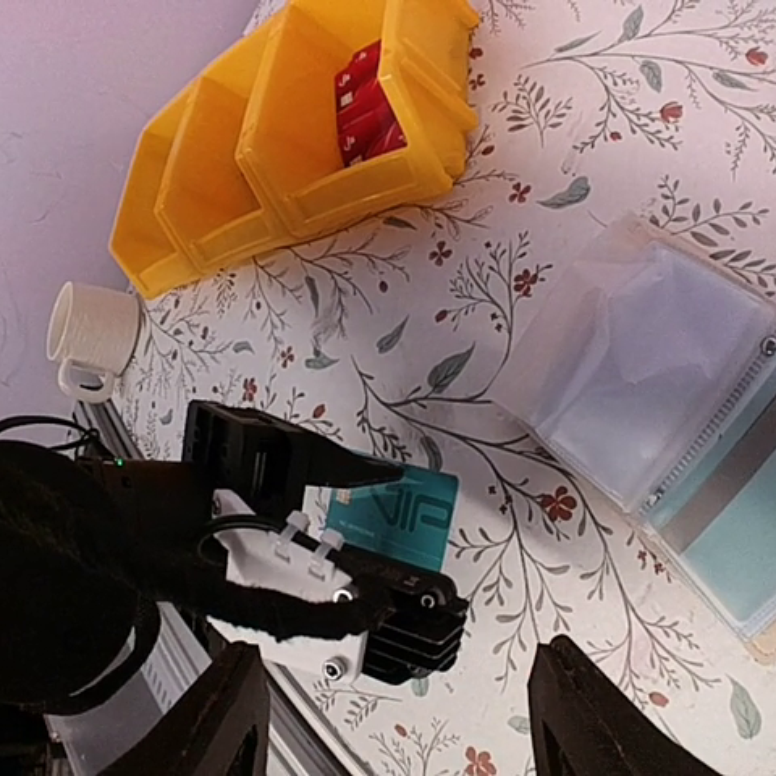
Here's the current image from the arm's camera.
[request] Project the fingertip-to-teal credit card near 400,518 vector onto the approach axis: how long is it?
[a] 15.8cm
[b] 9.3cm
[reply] a
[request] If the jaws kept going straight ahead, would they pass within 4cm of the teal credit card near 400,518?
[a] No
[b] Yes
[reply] a
